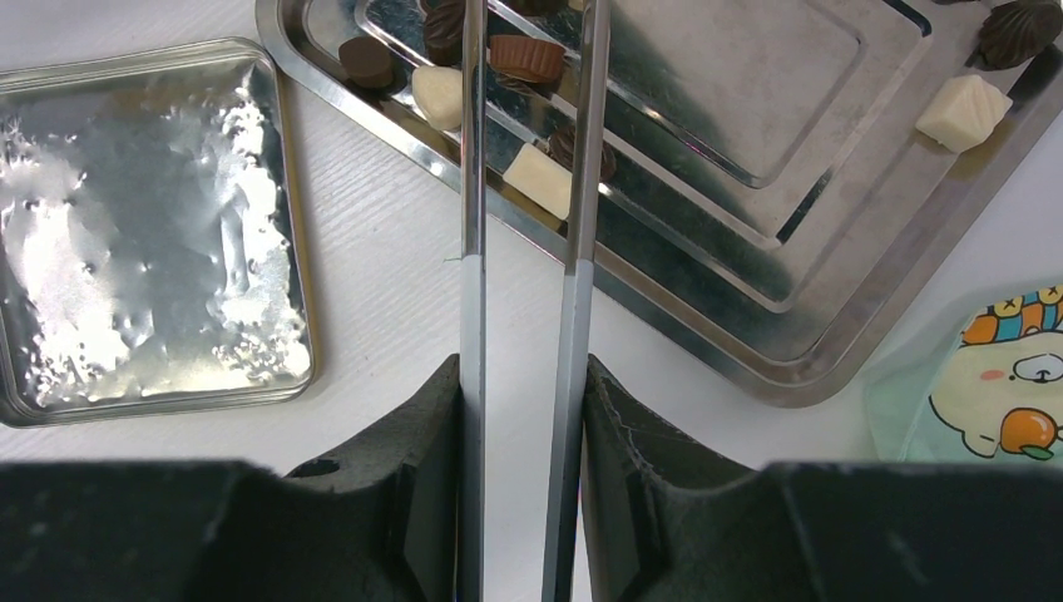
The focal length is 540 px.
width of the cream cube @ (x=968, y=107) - 1.1 in
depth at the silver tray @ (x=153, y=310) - 11.3 in
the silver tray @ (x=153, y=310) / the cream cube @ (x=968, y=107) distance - 16.3 in
